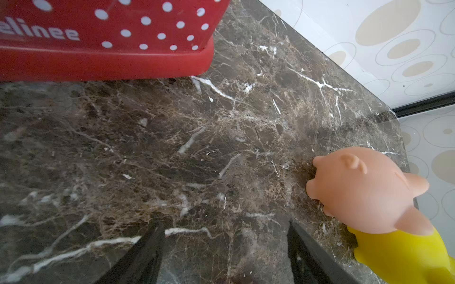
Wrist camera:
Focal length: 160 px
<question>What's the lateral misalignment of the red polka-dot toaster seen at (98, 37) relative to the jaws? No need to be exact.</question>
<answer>Left: 8 cm.</answer>
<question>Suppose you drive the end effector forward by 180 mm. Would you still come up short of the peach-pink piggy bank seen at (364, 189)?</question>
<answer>No.</answer>
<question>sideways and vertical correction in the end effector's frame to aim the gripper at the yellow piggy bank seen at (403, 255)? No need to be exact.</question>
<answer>Right: 25 cm, down: 15 cm.</answer>
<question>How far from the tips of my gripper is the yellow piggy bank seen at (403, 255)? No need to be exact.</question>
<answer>Roughly 30 cm.</answer>
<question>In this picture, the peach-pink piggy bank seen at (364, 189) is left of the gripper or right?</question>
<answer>Right.</answer>
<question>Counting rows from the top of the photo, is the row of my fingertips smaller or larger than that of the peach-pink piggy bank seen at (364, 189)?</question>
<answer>Larger.</answer>
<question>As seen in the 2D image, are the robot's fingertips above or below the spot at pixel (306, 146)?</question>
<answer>Below.</answer>
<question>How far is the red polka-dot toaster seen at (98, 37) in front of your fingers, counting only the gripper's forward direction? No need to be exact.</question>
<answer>Roughly 6 cm.</answer>
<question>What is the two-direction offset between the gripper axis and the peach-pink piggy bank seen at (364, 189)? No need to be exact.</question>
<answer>Right: 17 cm, down: 5 cm.</answer>
